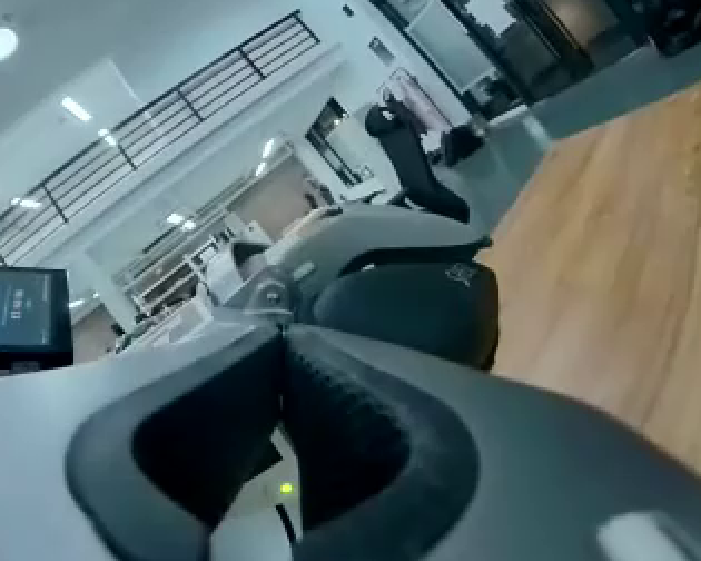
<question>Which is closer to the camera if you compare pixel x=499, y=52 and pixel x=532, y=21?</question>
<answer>pixel x=532, y=21</answer>
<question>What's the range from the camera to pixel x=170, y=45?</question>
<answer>3.48 metres</answer>
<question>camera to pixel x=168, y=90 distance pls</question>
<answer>3.59 metres</answer>
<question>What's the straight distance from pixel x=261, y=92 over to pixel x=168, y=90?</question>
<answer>1.37 metres</answer>
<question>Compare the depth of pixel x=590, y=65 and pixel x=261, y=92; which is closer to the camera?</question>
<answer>pixel x=590, y=65</answer>
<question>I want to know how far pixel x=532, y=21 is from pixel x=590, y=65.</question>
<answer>0.68 metres</answer>
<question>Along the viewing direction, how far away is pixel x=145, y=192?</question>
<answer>3.56 metres</answer>
